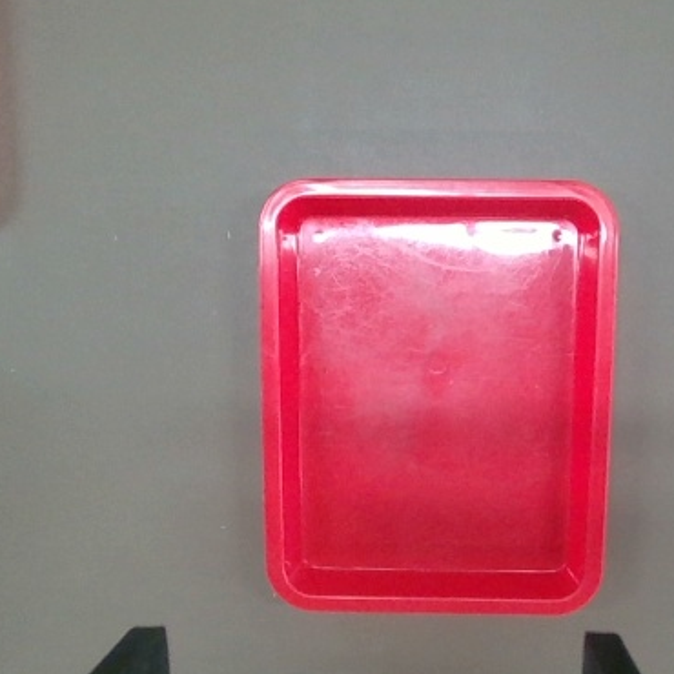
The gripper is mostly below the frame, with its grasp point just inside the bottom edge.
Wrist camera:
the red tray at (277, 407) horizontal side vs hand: Left
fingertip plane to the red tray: 37.7 cm
